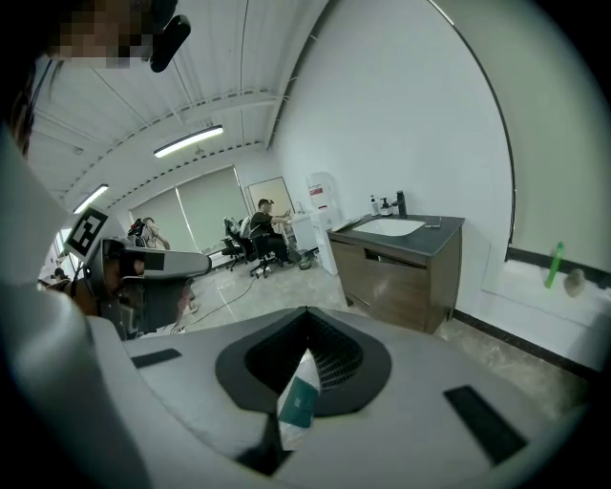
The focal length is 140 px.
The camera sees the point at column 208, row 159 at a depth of 3.19 meters.
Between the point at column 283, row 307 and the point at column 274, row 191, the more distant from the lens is the point at column 274, row 191.
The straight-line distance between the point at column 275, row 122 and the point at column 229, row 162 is 1.73 meters.
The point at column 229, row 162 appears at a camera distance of 3.41 meters.
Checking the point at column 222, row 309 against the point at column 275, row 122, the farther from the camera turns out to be the point at column 275, row 122.
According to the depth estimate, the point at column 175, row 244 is 3.31 meters from the camera.
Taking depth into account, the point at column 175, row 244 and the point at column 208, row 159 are 2.62 meters apart.
